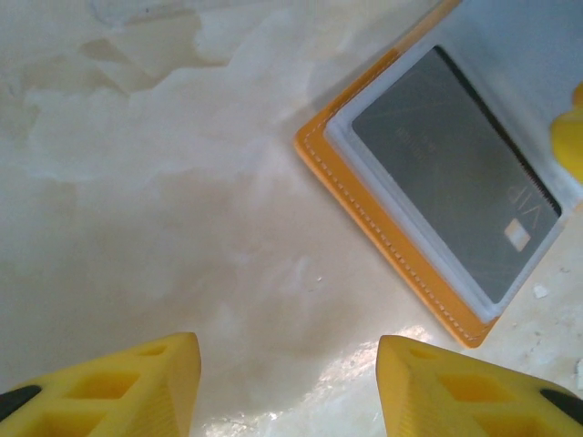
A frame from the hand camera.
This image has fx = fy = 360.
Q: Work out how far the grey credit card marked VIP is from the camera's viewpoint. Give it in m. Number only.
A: 0.130
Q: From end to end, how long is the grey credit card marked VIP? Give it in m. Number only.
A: 0.085
